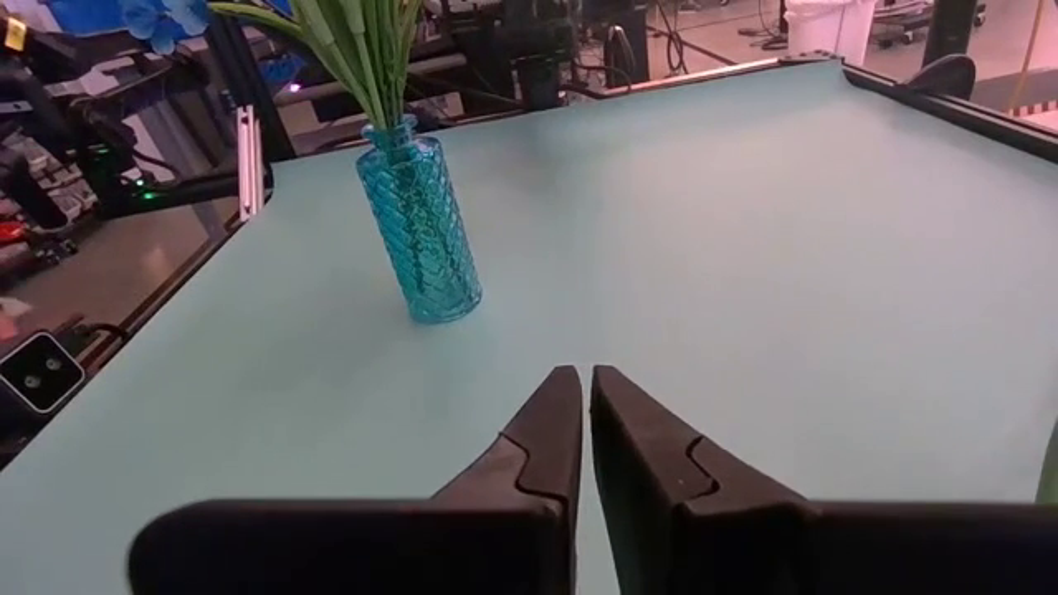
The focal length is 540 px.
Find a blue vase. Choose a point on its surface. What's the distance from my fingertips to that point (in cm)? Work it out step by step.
Where the fingertips would meet: at (589, 390), depth ~ 10.9 cm
Blue vase: at (402, 167), depth ~ 31.2 cm
Ahead = object depth - fingertip depth = 31.2 - 10.9 = 20.3 cm
Right of the fingertips ~ -8.9 cm
Down from the fingertips ~ -9.6 cm
Straight-line distance = sqrt(ahead**2 + right**2 + down**2) = sqrt(20.3**2 + (-8.9)**2 + (-9.6)**2) = 24.2 cm
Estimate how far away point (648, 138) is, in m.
0.56
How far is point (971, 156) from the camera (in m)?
0.41
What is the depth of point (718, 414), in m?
0.25
